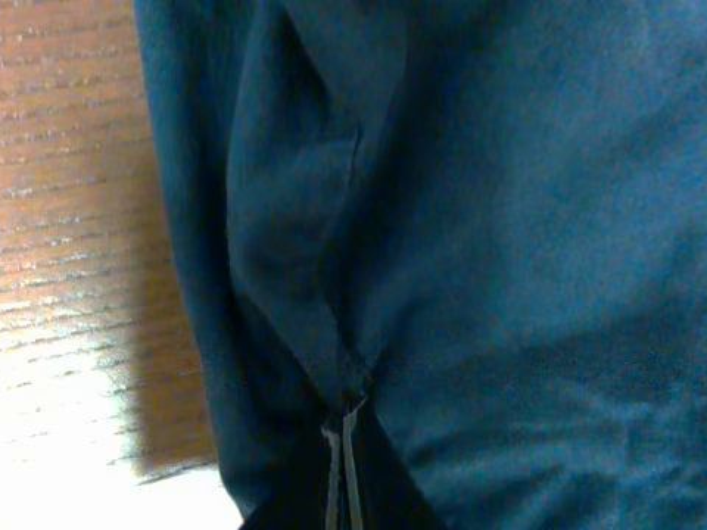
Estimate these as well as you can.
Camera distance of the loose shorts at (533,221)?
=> 4.6 inches
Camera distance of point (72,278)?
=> 3.6 inches
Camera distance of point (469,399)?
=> 4.6 inches
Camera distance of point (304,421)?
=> 4.2 inches
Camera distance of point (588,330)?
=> 4.9 inches
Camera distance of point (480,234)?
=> 4.4 inches
